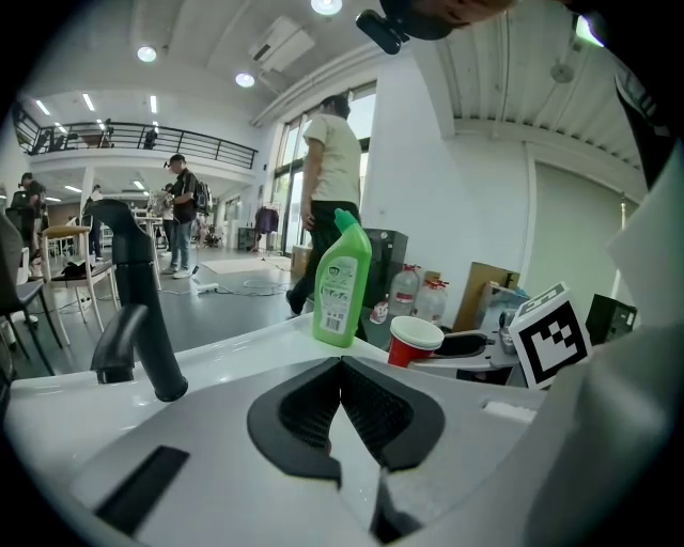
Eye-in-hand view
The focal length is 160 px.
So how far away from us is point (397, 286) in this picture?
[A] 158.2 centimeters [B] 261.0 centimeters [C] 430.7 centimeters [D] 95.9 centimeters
A
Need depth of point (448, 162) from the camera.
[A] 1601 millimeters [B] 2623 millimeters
A
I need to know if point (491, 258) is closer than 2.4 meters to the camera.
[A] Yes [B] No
A
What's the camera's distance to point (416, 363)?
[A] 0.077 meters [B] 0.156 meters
B
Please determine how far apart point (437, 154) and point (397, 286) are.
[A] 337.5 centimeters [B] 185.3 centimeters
B
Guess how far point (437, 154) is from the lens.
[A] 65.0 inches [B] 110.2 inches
A
